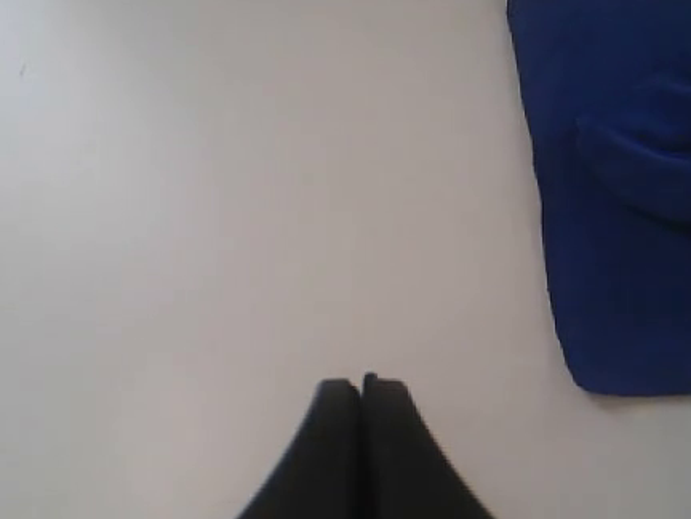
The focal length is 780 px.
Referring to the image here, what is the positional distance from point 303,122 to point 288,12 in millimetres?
94

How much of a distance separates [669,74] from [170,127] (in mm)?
320

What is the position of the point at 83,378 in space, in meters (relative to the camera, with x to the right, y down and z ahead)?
(-0.149, 0.068, 0.455)

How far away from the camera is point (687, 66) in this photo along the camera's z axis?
48.6cm

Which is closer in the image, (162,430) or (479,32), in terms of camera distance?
(162,430)

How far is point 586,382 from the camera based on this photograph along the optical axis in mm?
424

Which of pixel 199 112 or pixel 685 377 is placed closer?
pixel 685 377

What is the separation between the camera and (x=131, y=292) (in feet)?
1.56

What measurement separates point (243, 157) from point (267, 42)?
93mm

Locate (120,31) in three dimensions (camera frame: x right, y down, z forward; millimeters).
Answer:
(-161, -163, 561)

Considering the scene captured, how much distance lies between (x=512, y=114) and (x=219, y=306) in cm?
22.0

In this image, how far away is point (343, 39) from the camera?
0.54m

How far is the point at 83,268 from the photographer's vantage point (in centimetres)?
48.5

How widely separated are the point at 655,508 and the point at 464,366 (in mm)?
115

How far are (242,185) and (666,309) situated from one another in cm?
26.1

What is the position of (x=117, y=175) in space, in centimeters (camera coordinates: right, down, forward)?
(-14.8, -5.5, 51.1)

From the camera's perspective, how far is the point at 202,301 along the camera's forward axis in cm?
46.9

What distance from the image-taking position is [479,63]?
1.701 feet

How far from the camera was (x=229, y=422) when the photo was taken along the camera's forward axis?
43.9 cm

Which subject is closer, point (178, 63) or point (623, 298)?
point (623, 298)

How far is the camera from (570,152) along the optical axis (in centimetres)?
48.0
